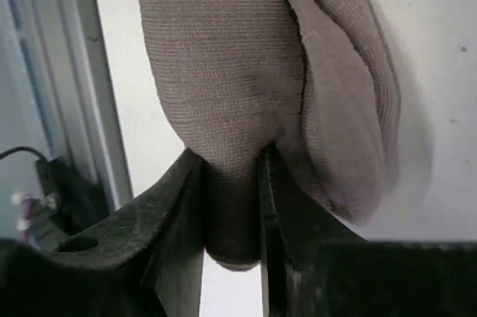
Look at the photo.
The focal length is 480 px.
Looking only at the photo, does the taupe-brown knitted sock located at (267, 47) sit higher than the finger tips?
yes

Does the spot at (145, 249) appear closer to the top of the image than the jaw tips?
no

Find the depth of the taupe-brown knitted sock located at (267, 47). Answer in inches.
4.7in

